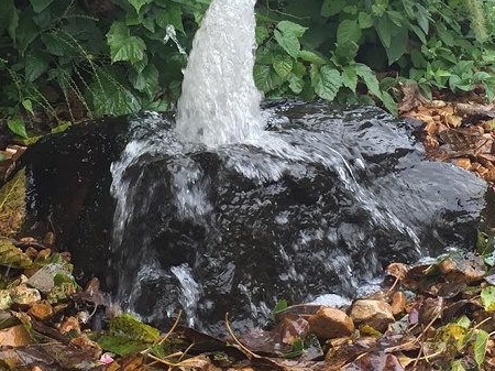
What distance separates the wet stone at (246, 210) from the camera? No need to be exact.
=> 1.6 meters
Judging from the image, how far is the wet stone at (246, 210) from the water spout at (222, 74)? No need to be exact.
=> 0.3 meters
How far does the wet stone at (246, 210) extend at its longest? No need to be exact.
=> 0.7 meters
